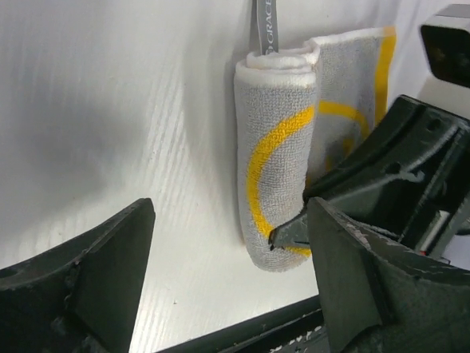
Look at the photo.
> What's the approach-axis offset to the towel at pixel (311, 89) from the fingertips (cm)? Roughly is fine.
5 centimetres.
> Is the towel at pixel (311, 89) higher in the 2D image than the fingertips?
Yes.
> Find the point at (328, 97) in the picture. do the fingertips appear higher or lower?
Lower.
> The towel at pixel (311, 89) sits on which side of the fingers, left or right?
Right.
